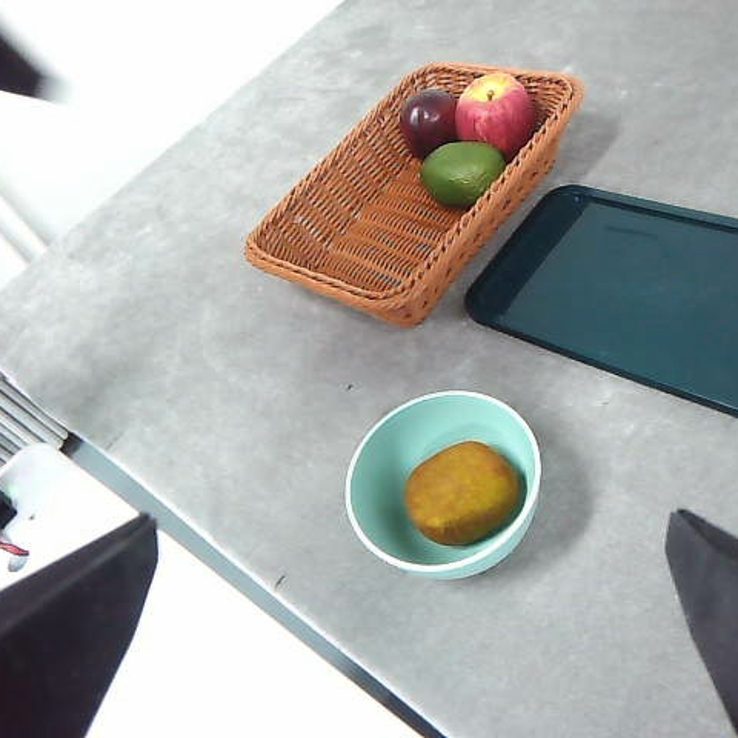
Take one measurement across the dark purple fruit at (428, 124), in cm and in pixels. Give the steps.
Actual size ≈ 5.2 cm
Edges: (400, 124), (454, 124)
Size in pixels = 454 − 400 = 54 px
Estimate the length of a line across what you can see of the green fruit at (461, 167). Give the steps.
Actual size ≈ 6.2 cm
Edges: (433, 196), (486, 143)
Size in pixels = √((486 − 433)² + (196 − 143)²) = 75 px
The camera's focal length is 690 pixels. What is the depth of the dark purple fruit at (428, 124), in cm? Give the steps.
Distance = focal length × actual size / size in pixels = 690 × 5.2 / 54 = 66.4 cm
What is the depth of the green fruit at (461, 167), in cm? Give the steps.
Distance = focal length × actual size / size in pixels = 690 × 6.2 / 75 = 57.0 cm
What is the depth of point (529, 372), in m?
0.504
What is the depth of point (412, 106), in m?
0.636
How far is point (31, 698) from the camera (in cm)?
8.9
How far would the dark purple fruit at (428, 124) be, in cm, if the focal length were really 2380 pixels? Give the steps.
Distance = focal length × actual size / size in pixels = 2380 × 5.2 / 54 = 229.2 cm
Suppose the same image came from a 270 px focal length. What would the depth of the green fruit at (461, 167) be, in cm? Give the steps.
Distance = focal length × actual size / size in pixels = 270 × 6.2 / 75 = 22.3 cm
